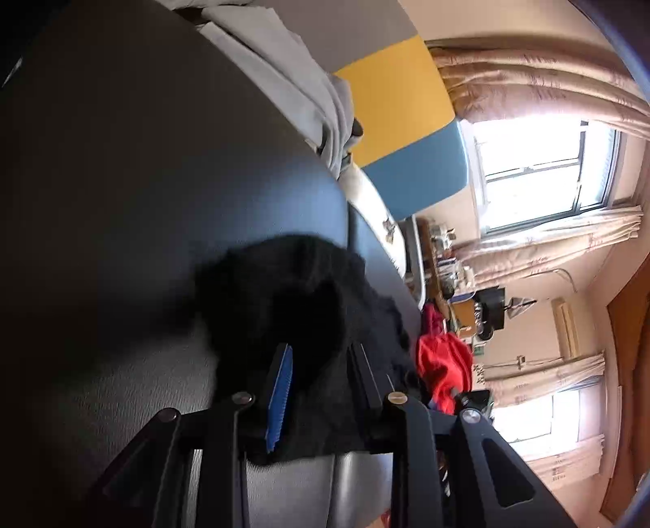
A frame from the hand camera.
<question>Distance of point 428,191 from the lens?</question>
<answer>Somewhere near 40.1in.</answer>
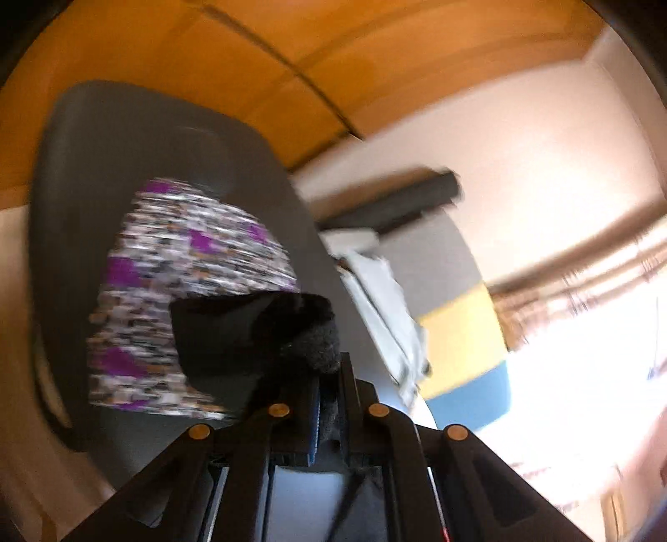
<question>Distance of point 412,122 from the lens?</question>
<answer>Somewhere near 44.9in.</answer>
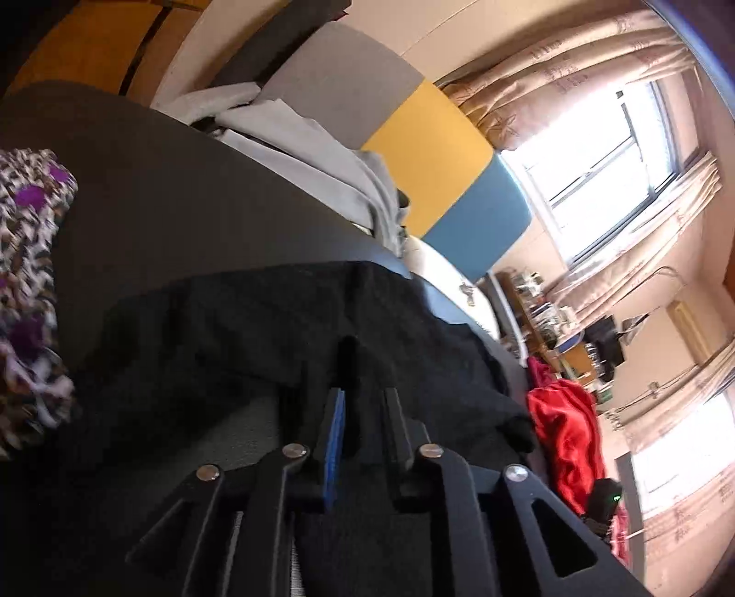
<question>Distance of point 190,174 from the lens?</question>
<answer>Somewhere near 9.5in.</answer>
